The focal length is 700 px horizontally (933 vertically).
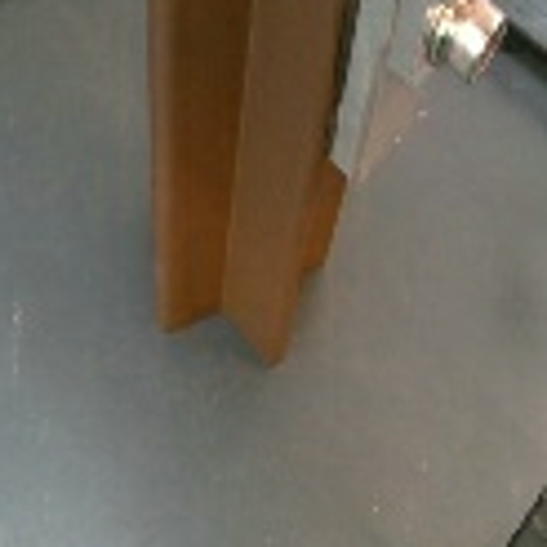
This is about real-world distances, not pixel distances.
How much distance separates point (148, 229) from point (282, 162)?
0.233 ft

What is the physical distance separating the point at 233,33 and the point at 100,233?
88mm

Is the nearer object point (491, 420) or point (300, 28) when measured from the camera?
point (300, 28)

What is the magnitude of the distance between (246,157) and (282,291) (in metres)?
0.031

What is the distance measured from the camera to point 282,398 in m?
0.191

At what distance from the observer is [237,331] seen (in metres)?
0.196

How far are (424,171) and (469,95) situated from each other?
33 millimetres

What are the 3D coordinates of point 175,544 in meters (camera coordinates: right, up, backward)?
(-0.024, -0.048, -0.172)

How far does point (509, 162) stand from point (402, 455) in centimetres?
8.9

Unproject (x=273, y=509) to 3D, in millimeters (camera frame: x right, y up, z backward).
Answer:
(0, -43, -179)

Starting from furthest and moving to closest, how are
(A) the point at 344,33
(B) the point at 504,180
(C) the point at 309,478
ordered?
(B) the point at 504,180 > (C) the point at 309,478 > (A) the point at 344,33

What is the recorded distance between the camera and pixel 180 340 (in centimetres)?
19.3

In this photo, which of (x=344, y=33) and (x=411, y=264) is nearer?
(x=344, y=33)

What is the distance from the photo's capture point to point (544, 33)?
24.3cm

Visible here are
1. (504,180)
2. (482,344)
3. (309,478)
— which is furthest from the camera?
(504,180)

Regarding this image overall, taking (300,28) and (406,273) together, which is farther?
(406,273)

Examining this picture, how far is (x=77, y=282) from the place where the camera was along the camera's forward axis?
19.5 centimetres

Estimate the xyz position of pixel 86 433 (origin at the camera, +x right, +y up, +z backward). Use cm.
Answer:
(-4.8, -3.0, -17.9)

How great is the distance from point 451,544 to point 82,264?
11.2 cm

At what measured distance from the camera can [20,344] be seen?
18.5cm

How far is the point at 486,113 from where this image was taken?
9.56 inches

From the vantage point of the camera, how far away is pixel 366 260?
0.695 ft

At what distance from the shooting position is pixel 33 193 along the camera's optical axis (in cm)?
20.4
